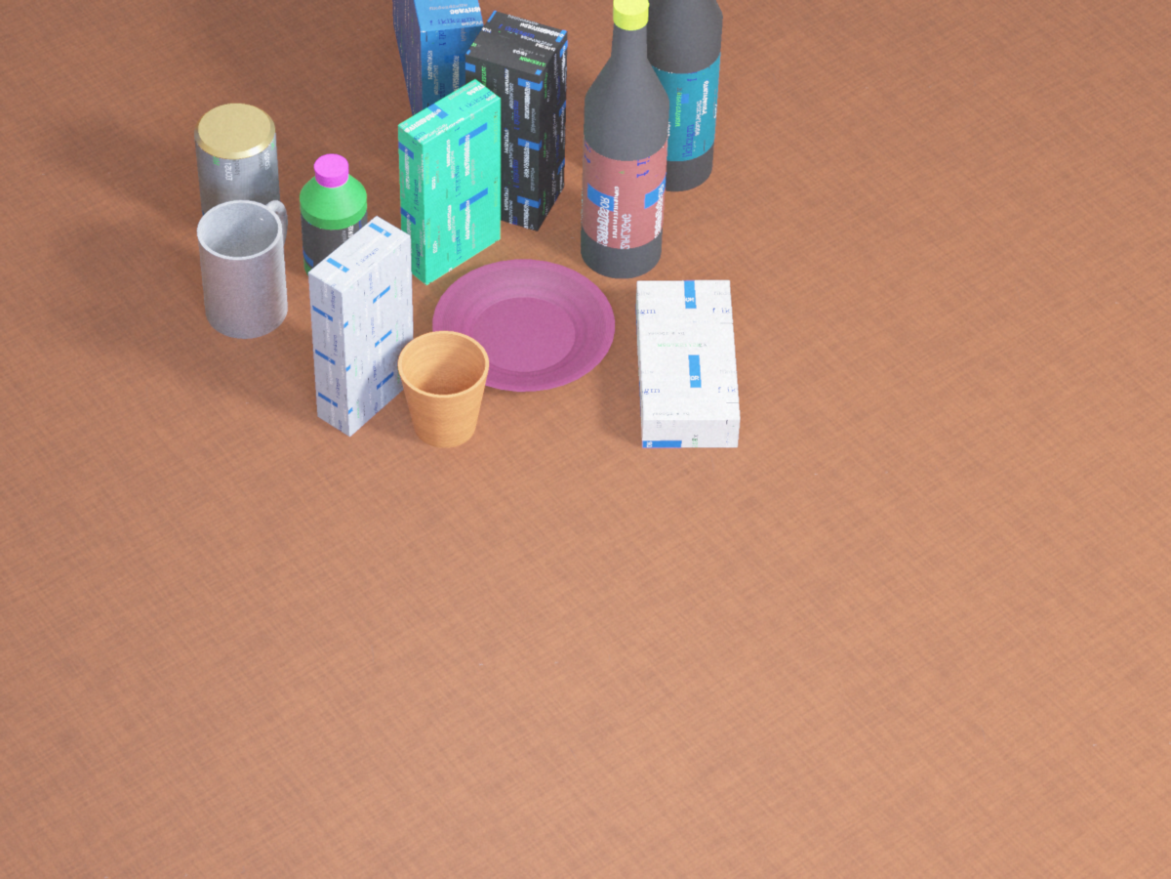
The spot at x=493, y=17 is at a depth of 2.9 m.
The plate at x=530, y=322 appears at a camera distance of 2.9 m.
Looking through the camera, the spot at x=793, y=549 is about 2.7 m away.
The image puts the spot at x=314, y=234 at a depth of 2.9 m.
